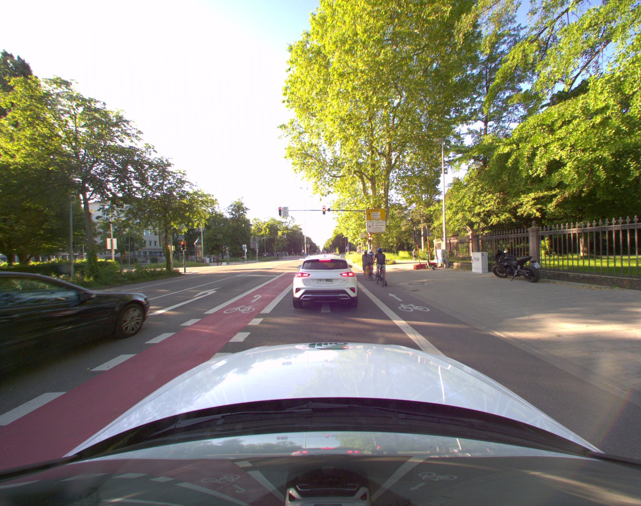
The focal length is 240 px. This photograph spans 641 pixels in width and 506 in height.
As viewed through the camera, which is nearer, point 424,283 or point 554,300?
point 554,300

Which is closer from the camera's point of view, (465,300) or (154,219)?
(465,300)

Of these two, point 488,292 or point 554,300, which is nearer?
point 554,300

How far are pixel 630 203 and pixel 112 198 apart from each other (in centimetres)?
3766

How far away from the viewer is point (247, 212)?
67.4m

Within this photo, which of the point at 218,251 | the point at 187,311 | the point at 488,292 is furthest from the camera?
the point at 218,251

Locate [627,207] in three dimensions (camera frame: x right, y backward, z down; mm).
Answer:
(23948, -18995, -3483)

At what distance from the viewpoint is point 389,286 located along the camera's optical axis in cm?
1066

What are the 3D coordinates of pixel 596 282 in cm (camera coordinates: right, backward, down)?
(831, -735, 93)

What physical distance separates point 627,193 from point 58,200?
41.1 m

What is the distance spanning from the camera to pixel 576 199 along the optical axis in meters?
19.8

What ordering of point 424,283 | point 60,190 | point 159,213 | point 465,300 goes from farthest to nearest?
1. point 159,213
2. point 60,190
3. point 424,283
4. point 465,300

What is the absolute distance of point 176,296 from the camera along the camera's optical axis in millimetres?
8933

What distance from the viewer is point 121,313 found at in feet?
14.5

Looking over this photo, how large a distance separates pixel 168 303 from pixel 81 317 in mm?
4269

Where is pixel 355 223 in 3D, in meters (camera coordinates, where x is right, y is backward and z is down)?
(3.03, -23.58, -2.69)

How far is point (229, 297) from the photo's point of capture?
27.7 ft

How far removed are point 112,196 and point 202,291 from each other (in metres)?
9.13

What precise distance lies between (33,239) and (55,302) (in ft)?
68.4

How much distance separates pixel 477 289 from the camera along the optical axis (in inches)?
328

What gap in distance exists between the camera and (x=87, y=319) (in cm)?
384

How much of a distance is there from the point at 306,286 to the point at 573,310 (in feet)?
19.8

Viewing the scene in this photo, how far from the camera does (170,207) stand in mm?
18006
